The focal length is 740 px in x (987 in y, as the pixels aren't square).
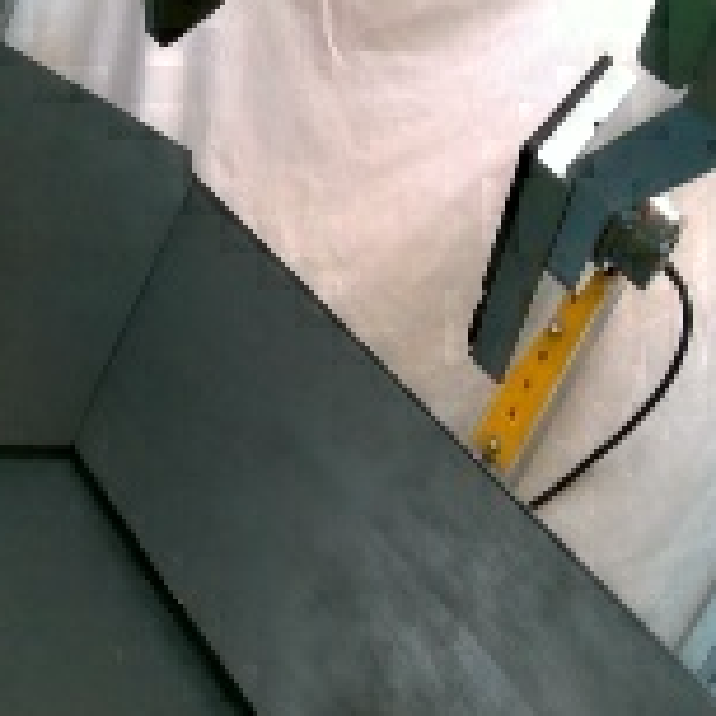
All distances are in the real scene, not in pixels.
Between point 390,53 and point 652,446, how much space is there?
0.354 m

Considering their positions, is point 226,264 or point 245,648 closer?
point 245,648

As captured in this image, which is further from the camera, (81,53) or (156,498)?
(81,53)

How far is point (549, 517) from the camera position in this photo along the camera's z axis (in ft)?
1.938

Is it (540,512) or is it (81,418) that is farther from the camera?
(540,512)

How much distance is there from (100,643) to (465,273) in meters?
0.359

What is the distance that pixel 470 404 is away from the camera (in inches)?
23.73

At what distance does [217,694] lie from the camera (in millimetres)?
430

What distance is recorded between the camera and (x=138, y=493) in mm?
481

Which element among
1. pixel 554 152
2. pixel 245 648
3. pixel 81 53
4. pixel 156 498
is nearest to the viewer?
pixel 554 152

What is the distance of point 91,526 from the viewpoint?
18.12 inches

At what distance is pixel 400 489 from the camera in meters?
0.501

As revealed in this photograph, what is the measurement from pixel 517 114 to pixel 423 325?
15.6 centimetres

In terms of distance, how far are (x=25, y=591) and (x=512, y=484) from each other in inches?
14.61

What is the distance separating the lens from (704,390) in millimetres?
557

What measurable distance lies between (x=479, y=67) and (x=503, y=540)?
0.329 meters

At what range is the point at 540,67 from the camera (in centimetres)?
63.0

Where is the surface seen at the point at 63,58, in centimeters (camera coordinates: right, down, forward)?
(-36.4, -27.7, 85.6)

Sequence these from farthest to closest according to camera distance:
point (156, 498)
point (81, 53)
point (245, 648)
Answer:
point (81, 53) > point (156, 498) > point (245, 648)

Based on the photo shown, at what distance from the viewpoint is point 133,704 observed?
1.238 ft

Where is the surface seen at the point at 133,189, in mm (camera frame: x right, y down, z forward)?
(-180, -101, 567)

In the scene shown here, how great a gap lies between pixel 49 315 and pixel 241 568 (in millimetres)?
183

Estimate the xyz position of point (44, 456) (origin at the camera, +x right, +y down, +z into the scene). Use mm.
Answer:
(-212, 50, 480)
